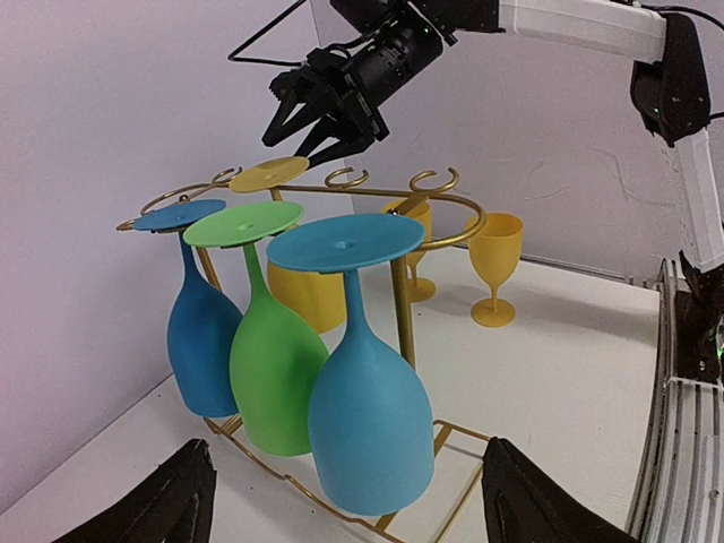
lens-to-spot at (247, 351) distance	24.1 cm
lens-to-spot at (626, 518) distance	27.6 cm
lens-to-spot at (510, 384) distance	48.2 cm
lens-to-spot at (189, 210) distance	27.5 cm
